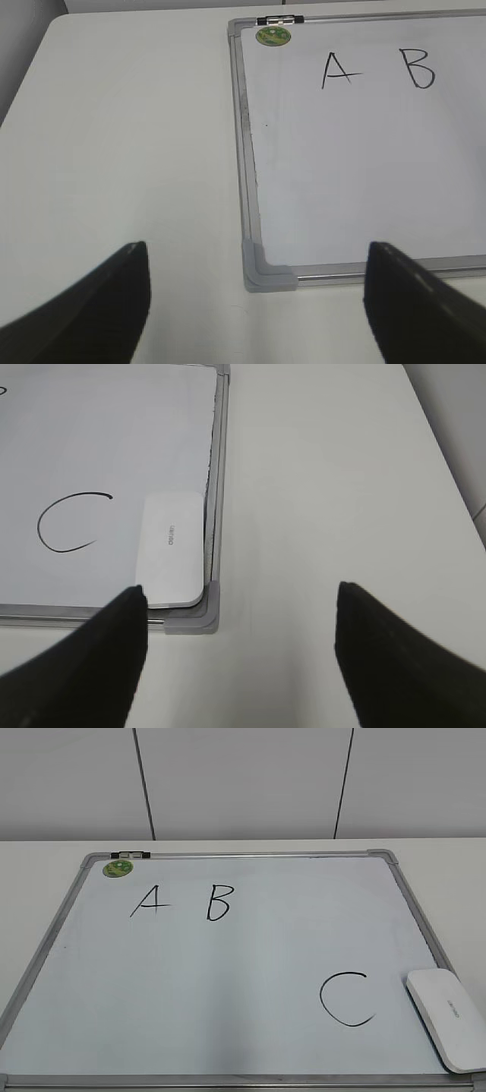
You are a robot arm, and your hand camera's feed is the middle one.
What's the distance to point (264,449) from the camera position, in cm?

Approximately 49.8 centimeters.

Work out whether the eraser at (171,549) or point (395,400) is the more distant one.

I'd go with point (395,400).

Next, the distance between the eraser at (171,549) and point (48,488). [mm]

About 186 millimeters apart.

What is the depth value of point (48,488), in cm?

I'd say 43.0 centimeters.

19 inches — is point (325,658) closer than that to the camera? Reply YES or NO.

YES

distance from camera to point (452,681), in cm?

Depth: 7.0 centimeters.

